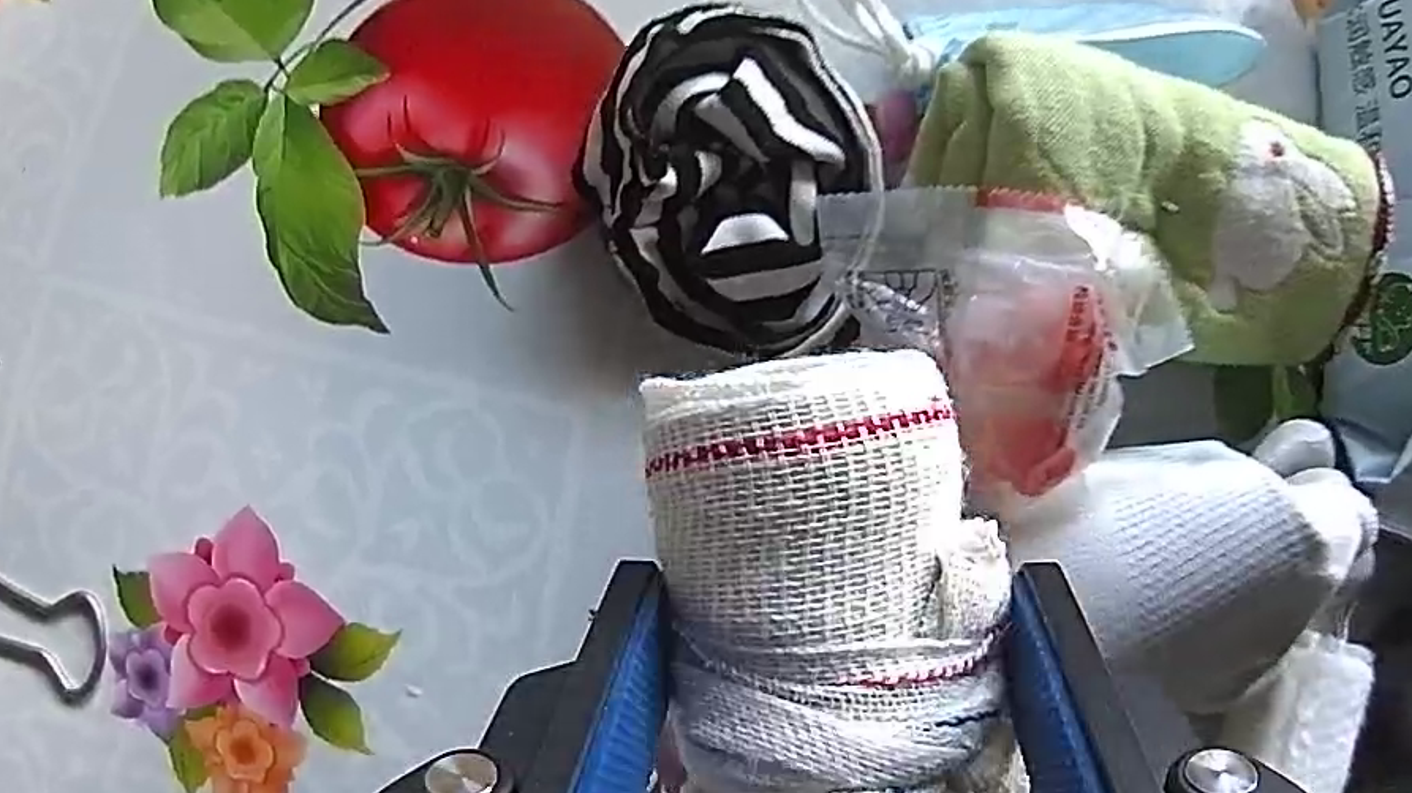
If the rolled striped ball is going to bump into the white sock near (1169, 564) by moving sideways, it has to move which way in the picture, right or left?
Right
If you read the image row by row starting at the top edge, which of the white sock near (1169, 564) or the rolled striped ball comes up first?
The rolled striped ball
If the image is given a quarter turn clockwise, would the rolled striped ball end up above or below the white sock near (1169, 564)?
Above
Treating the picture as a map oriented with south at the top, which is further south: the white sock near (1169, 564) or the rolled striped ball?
The rolled striped ball
